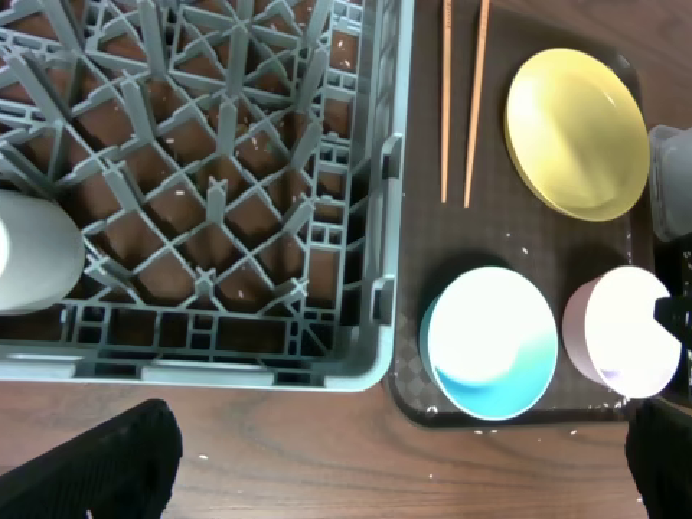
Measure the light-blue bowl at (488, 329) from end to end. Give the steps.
Real span ≈ 11.6 cm
Opposite edges: (442, 293), (543, 393)
Span in the image = √((543 - 442)² + (393 - 293)²) = 142 px
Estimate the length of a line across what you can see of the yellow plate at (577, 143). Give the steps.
Real span ≈ 17.7 cm
Opposite edges: (577, 52), (577, 216)
Span in the image = 216 - 52 = 164 px
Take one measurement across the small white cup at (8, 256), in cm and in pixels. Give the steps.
Real span ≈ 6.3 cm
Opposite edges: (8, 192), (8, 312)
Span in the image = 312 - 192 = 120 px
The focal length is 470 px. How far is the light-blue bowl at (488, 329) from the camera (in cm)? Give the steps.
Distance from the camera = focal length · real span / span in the image = 470 · 11.6 / 142 = 38.4 cm
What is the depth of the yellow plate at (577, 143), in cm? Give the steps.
Distance from the camera = focal length · real span / span in the image = 470 · 17.7 / 164 = 50.7 cm
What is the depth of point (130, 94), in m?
0.266
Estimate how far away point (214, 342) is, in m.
0.324
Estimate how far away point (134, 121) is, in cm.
30.0
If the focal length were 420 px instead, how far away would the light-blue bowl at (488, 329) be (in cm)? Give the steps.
Distance from the camera = focal length · real span / span in the image = 420 · 11.6 / 142 = 34.3 cm
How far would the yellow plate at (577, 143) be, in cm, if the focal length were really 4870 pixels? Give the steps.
Distance from the camera = focal length · real span / span in the image = 4870 · 17.7 / 164 = 525.6 cm
